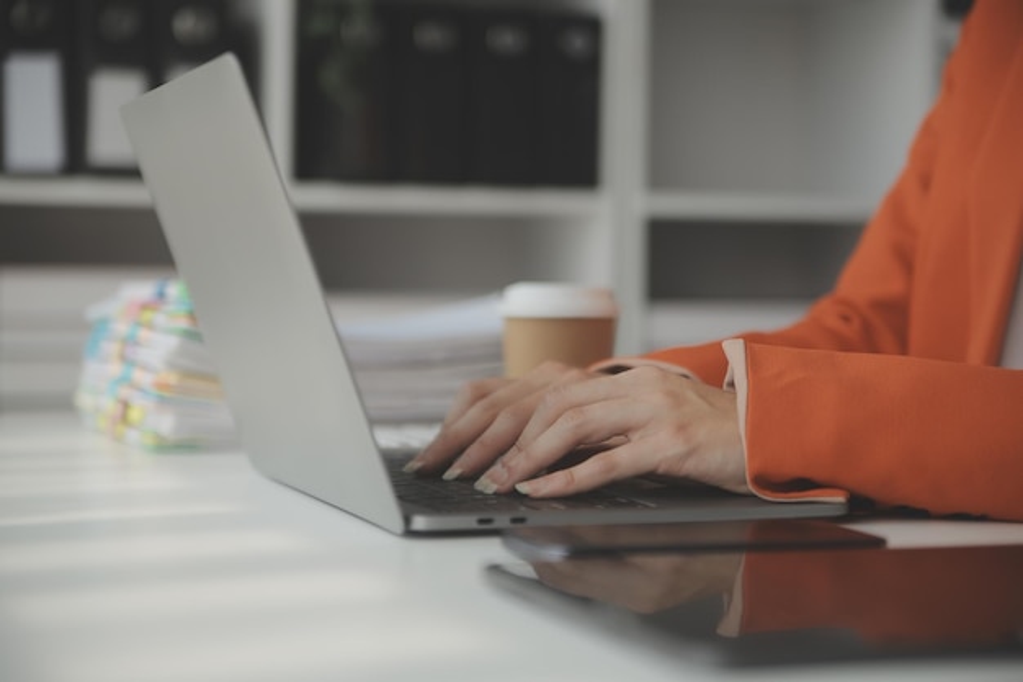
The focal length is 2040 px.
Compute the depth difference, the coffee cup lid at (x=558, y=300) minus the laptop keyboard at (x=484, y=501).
0.36 m
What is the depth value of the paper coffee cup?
1.45 m
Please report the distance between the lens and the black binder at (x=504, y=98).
2.49 m
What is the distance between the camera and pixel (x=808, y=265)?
2.94 m
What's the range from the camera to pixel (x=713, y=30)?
2.88 m
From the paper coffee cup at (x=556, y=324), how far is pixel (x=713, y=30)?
1.52 m
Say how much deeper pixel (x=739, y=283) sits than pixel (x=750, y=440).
1.82 m
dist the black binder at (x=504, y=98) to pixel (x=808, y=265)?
0.65 m
